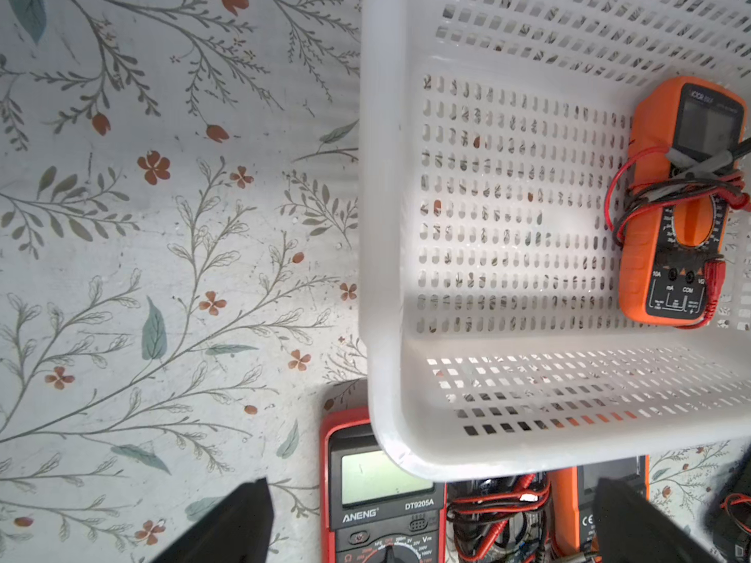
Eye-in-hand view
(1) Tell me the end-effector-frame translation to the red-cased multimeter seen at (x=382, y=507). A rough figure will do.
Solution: Left: 3 centimetres, then down: 13 centimetres, then forward: 9 centimetres.
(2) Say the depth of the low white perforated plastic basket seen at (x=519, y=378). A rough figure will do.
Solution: 23 centimetres.
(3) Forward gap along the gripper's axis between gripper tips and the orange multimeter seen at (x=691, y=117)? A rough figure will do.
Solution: 23 centimetres.
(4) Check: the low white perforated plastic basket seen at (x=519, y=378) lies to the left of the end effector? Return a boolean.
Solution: False
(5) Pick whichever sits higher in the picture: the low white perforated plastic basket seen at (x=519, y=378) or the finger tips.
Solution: The low white perforated plastic basket seen at (x=519, y=378).
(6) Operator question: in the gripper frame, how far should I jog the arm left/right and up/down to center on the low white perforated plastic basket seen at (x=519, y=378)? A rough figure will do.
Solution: Right: 6 centimetres, then down: 6 centimetres.
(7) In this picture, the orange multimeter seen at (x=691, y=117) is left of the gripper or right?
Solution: Right.
